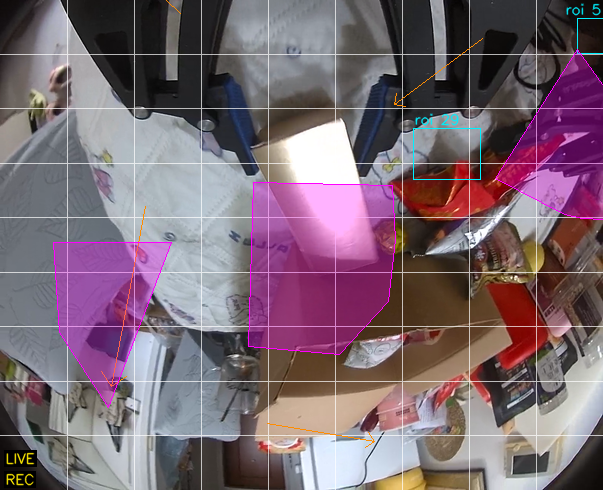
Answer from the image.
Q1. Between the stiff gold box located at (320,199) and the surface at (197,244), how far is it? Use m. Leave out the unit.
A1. 0.114

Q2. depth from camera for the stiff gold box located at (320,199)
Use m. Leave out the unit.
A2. 0.119

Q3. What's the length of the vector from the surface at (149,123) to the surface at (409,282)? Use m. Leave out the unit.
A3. 0.221

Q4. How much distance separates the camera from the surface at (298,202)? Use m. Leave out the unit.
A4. 0.119

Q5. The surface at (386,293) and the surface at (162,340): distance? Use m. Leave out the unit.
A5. 1.924

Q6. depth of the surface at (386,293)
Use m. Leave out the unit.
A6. 0.158

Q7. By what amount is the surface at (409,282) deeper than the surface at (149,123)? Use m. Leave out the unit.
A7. 0.065

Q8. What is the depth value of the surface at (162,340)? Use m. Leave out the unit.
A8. 1.437

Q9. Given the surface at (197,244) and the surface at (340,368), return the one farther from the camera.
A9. surface at (340,368)

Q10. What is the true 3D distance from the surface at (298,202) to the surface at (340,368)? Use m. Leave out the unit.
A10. 0.317

